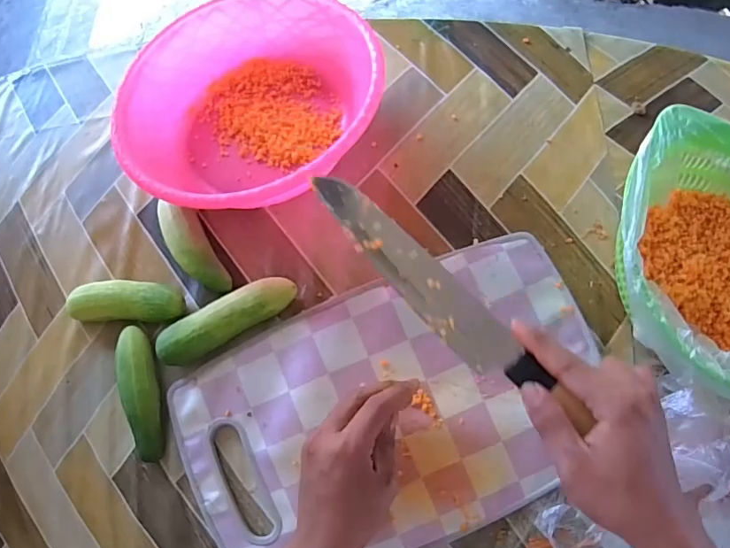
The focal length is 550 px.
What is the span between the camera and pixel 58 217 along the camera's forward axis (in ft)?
1.746

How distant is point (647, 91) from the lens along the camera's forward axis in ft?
1.754

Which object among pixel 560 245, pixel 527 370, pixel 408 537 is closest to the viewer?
pixel 527 370

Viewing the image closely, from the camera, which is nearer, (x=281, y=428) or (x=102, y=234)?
(x=281, y=428)

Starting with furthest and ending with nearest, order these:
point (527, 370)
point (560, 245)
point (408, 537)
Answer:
1. point (560, 245)
2. point (408, 537)
3. point (527, 370)

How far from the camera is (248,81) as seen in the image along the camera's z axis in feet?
1.813

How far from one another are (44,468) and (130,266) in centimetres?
22.1

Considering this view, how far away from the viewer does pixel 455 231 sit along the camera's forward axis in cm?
49.4

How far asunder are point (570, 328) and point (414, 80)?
29.7 centimetres

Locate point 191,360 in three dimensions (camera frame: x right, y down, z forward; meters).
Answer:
(-0.152, 0.072, 0.455)

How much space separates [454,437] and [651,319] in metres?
0.185

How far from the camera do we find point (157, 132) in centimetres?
51.7

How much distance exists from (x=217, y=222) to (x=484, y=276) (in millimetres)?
253

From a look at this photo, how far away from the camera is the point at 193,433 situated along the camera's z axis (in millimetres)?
438

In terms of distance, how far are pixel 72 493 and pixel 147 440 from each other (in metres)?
0.116

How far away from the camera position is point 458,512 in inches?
15.95

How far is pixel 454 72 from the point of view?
55.4 centimetres

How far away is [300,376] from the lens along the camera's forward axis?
1.465 feet

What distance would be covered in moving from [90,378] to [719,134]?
613 mm

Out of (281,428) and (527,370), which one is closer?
(527,370)

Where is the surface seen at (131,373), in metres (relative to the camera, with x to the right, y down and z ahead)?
(-0.202, 0.081, 0.433)

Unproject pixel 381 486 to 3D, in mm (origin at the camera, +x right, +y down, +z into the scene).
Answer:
(12, 146, 355)
